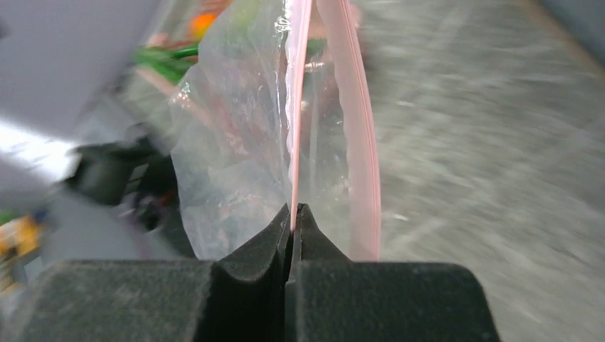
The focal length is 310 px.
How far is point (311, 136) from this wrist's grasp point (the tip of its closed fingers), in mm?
59

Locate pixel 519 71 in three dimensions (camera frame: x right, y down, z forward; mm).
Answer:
(238, -110, 344)

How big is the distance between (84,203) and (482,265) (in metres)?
0.717

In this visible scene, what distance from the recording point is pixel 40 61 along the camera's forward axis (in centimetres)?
56.3

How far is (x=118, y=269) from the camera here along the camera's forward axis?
3.3cm

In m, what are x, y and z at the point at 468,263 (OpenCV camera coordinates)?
(0.177, 0.104, 0.339)

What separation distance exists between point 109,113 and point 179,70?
27.4 cm

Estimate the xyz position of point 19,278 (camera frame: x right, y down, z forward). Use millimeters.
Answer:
(-642, 244, 682)

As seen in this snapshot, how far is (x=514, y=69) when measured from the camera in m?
0.347

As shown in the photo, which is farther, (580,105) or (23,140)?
(23,140)

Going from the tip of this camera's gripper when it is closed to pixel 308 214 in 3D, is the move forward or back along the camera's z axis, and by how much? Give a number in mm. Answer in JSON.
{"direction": "back", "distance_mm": 27}

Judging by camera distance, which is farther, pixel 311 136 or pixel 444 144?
pixel 444 144

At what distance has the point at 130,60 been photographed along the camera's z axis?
67.5 centimetres

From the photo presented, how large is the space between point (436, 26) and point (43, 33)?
2.145 feet

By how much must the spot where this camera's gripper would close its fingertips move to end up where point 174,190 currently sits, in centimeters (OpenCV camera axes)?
(-22.2, 1.7, 37.7)

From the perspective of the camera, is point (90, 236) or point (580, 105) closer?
point (580, 105)

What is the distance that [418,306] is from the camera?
0.030 metres

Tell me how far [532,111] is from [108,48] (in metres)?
0.743

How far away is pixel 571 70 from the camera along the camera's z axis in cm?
32.4

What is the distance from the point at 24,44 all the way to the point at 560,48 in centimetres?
79.8

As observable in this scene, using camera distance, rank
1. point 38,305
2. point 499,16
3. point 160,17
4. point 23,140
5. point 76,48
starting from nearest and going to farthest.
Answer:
1. point 38,305
2. point 499,16
3. point 23,140
4. point 76,48
5. point 160,17

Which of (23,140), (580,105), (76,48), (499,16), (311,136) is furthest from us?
(76,48)

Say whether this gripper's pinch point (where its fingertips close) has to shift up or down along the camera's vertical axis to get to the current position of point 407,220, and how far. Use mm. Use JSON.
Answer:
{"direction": "down", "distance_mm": 43}

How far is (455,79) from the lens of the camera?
1.219ft

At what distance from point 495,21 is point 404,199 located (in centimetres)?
23.5

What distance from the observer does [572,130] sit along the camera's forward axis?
1.041 ft

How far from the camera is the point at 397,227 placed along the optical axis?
376 mm
